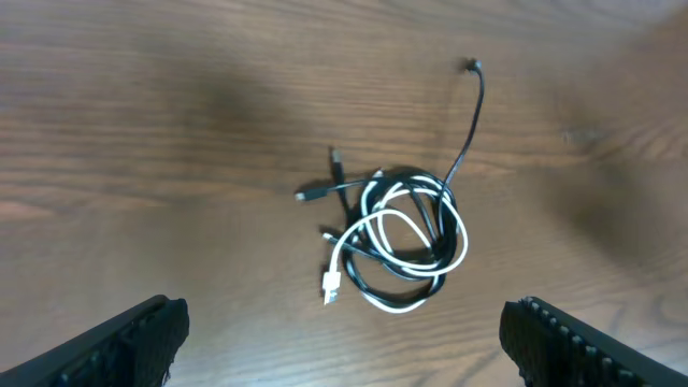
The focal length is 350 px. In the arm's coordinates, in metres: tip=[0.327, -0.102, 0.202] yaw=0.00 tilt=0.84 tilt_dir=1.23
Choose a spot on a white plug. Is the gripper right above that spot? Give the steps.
White plug: at (330, 285)
Where the gripper would land: (255, 311)
Error right in the image: about 0.060 m
Error up in the image: about 0.022 m
Image right, in the arm's axes = (cos(yaw), sin(yaw)) = (cos(0.00), sin(0.00)) = (1.000, 0.000)
Image up, in the arm's axes = (-sin(yaw), cos(yaw)) = (0.000, 1.000)
Move = error right * image right + error up * image up = 0.060 * (1.000, 0.000) + 0.022 * (0.000, 1.000) = (0.060, 0.022) m
New position = tip + move = (0.327, -0.102) + (0.060, 0.022) = (0.387, -0.080) m
Length of the move = sqrt(0.060^2 + 0.022^2) = 0.064 m
Lined up (within 0.02 m)? 0.064 >= 0.02, so no
